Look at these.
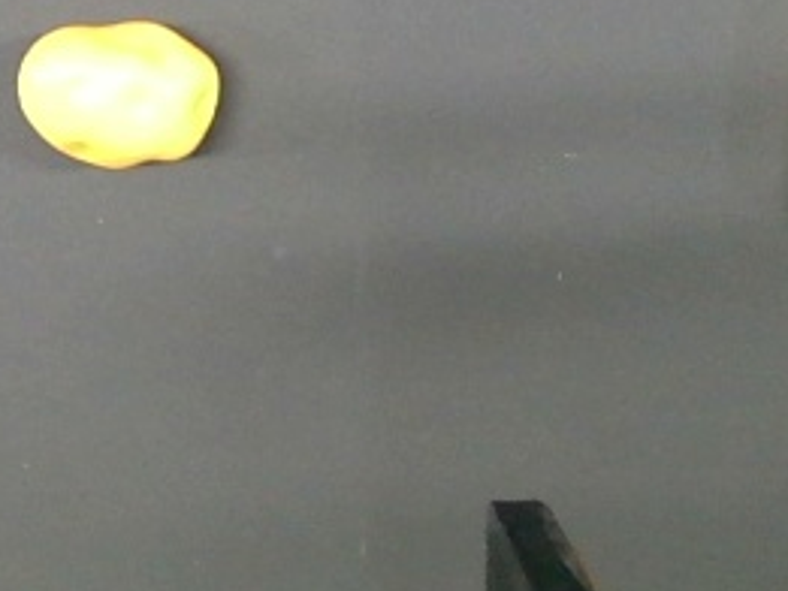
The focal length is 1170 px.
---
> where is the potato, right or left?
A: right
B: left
B
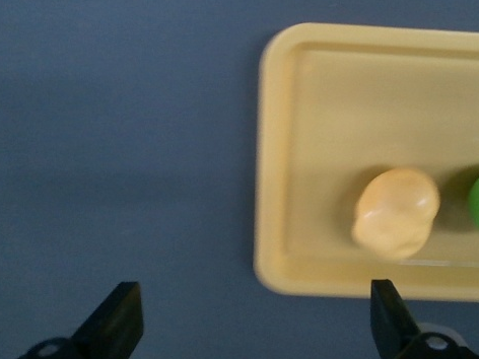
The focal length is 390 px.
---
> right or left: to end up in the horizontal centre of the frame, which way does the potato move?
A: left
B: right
A
